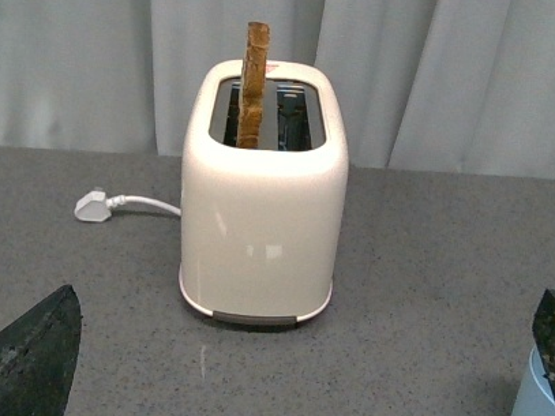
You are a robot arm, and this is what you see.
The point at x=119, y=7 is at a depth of 619 mm.
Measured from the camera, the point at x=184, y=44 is 639 mm away.
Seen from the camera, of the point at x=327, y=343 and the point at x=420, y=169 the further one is the point at x=420, y=169.
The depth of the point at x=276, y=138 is 422 mm.
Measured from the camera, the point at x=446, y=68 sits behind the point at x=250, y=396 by 226 mm.
